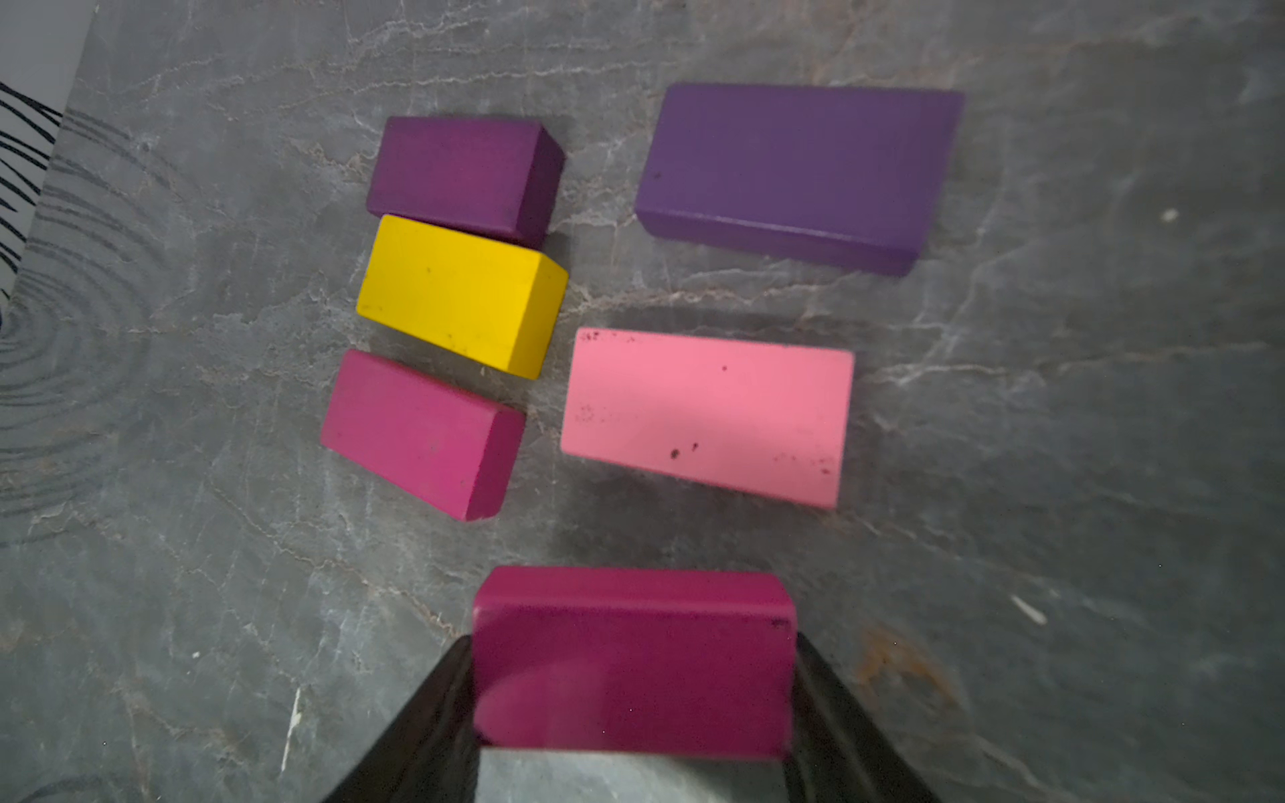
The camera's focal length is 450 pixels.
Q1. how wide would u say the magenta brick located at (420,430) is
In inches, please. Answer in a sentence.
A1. The magenta brick located at (420,430) measures 1.2 inches across.

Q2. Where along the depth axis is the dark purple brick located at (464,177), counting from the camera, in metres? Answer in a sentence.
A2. From the viewpoint of this photo, the dark purple brick located at (464,177) is 0.126 metres away.

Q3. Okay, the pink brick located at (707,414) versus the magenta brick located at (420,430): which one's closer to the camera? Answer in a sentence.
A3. Between the magenta brick located at (420,430) and the pink brick located at (707,414), the nearer to the camera turns out to be the pink brick.

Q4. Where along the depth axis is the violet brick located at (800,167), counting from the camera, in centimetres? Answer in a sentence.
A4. The violet brick located at (800,167) sits 9.2 centimetres from the camera.

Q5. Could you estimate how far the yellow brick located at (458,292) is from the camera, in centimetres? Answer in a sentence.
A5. The depth of the yellow brick located at (458,292) is 12.3 centimetres.

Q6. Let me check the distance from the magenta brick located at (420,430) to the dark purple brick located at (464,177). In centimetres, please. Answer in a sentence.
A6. The magenta brick located at (420,430) and the dark purple brick located at (464,177) sit about 6.7 centimetres from each other.

